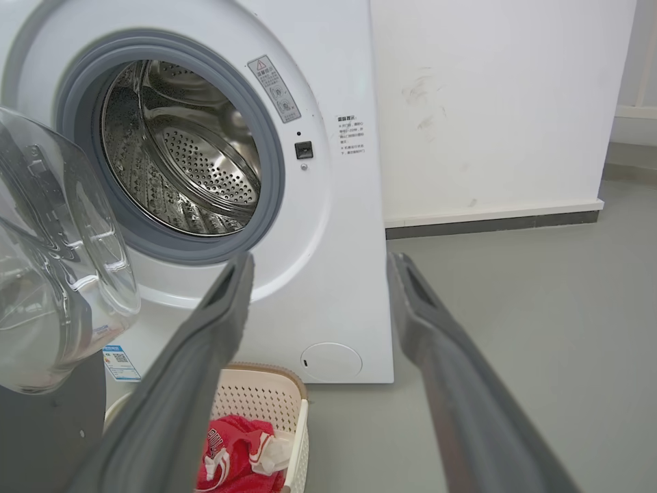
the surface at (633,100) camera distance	132.5 cm.
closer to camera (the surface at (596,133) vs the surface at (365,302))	The surface at (365,302).
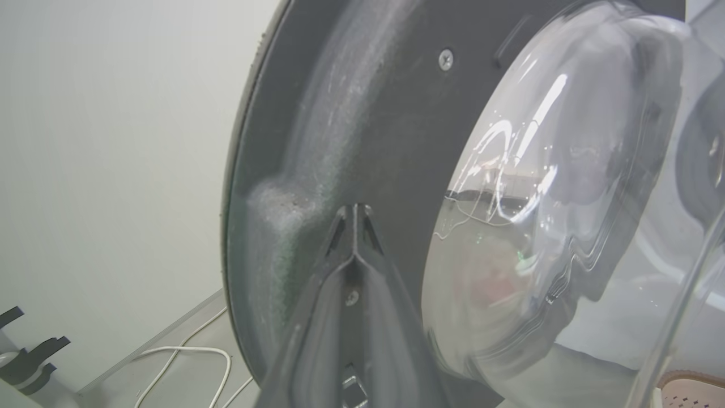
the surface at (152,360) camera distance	84.0 cm.
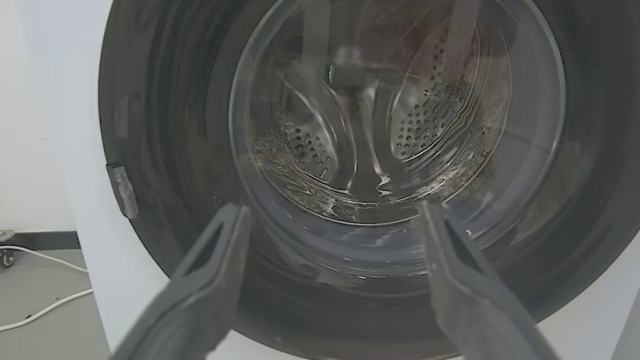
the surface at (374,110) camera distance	43.6 cm.
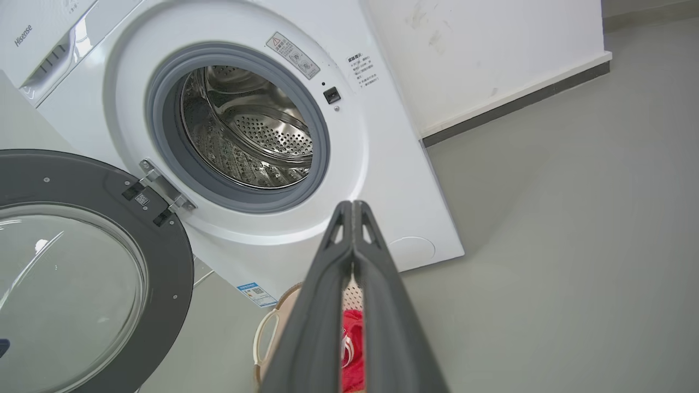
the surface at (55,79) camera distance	44.1 cm.
